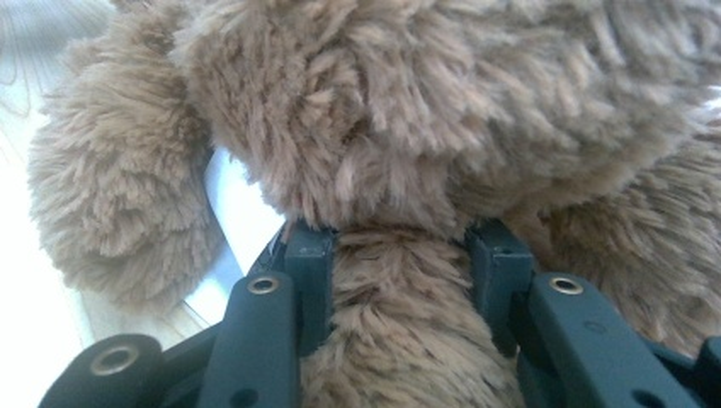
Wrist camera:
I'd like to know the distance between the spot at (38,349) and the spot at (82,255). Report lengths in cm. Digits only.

5.8

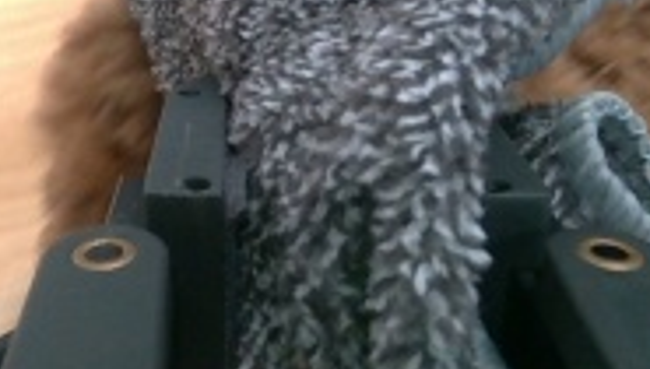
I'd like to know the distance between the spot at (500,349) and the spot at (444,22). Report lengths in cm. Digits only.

3.5

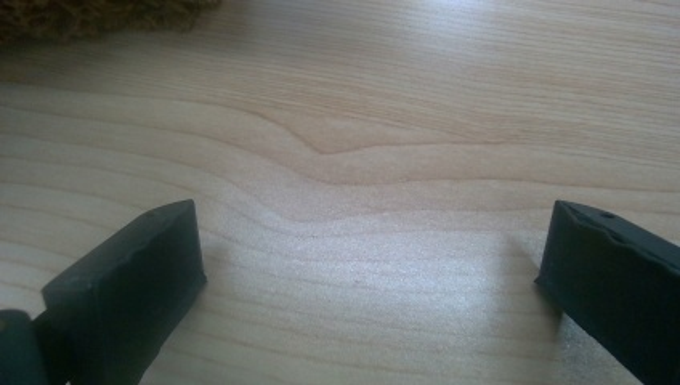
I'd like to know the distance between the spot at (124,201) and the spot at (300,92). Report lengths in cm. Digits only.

7.0

